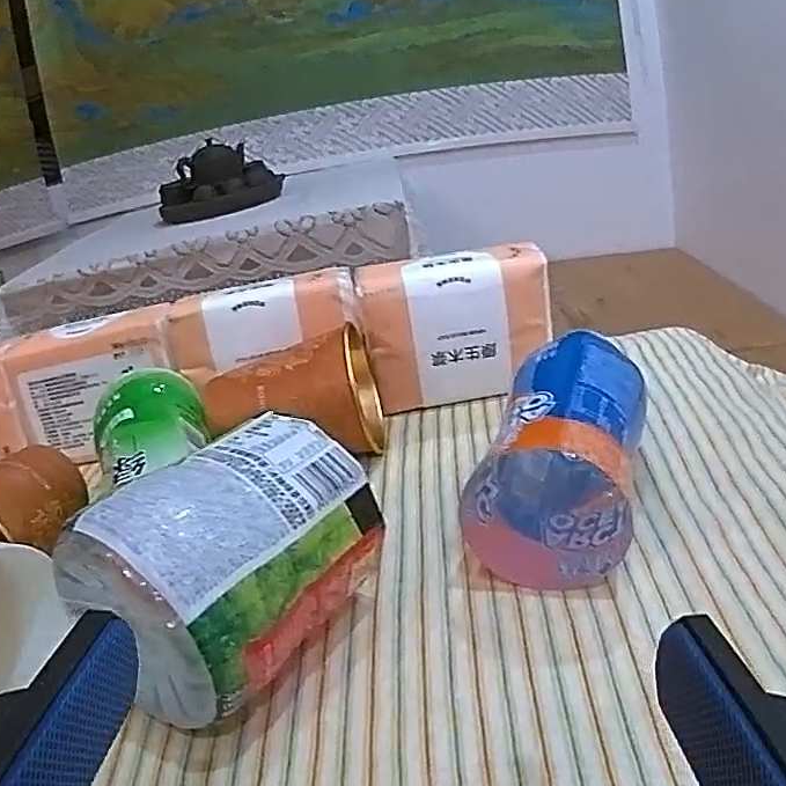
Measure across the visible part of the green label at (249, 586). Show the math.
Real span: about 7.8 cm
Endpoints: (165, 466), (297, 654)
Apparent span = sqrt((297 - 165)^2 + (654 - 466)^2) = 230 px
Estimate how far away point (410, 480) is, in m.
0.374
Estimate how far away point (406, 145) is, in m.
1.701
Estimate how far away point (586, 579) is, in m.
0.272
